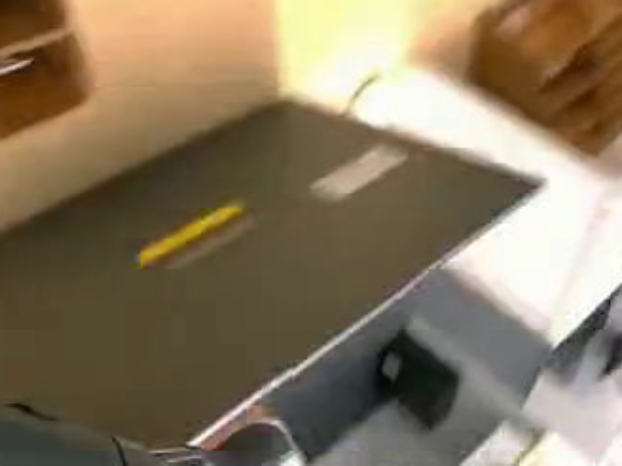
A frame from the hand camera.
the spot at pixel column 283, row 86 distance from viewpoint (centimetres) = 68.6
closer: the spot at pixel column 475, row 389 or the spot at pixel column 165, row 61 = spot at pixel column 165, row 61
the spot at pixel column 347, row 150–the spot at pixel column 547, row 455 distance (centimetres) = 252.4
